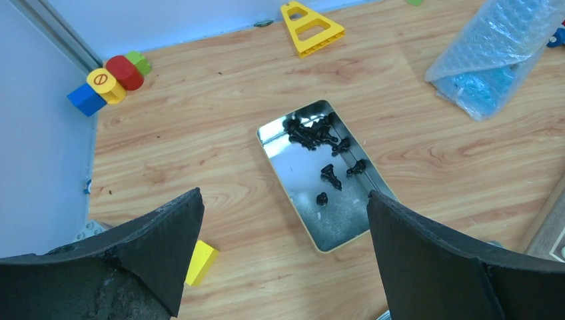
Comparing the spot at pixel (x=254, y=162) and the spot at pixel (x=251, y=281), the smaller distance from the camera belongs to the spot at pixel (x=251, y=281).
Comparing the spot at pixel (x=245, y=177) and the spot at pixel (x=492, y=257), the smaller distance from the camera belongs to the spot at pixel (x=492, y=257).
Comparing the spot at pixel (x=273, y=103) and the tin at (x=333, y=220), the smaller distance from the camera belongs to the tin at (x=333, y=220).
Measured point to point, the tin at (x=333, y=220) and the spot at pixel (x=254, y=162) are 143mm apart.
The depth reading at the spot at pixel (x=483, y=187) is 386mm.
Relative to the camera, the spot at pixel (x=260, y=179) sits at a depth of 420mm.
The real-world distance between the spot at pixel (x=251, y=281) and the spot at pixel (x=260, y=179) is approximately 138mm.
